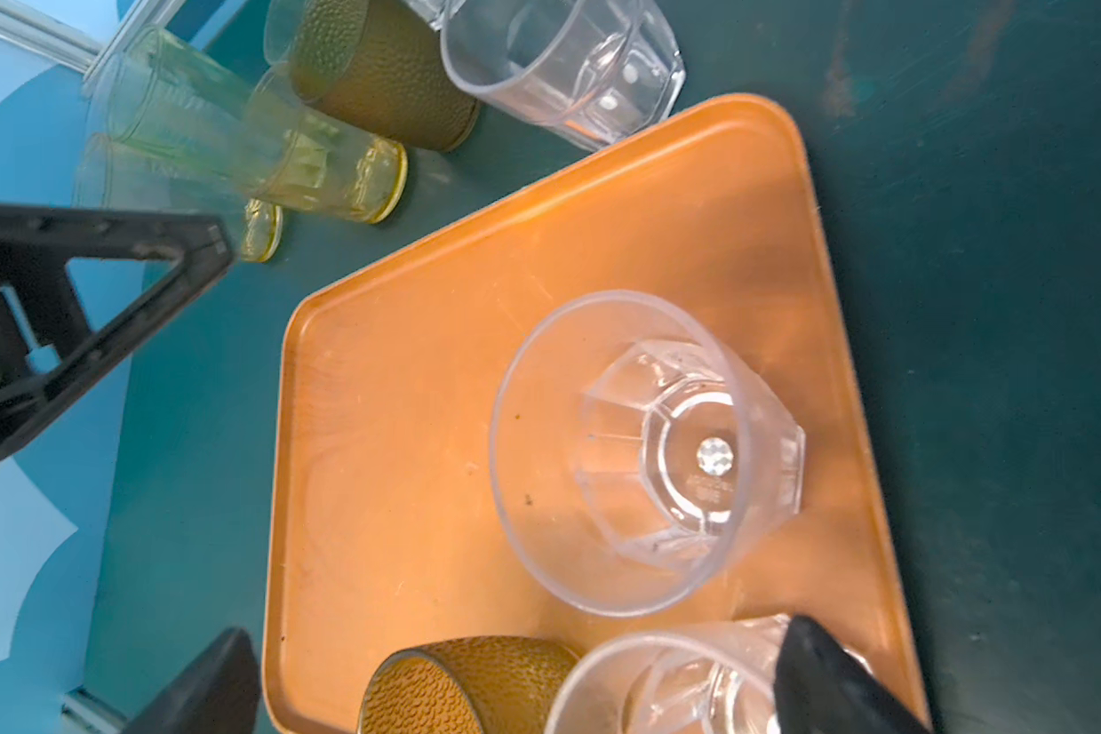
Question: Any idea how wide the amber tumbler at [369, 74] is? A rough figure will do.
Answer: 69 millimeters.

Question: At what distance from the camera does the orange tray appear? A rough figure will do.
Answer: 269 millimeters.

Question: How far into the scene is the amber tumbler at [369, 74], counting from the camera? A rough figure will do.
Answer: 316 millimeters.

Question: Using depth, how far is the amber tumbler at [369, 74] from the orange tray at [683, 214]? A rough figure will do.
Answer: 176 millimeters.

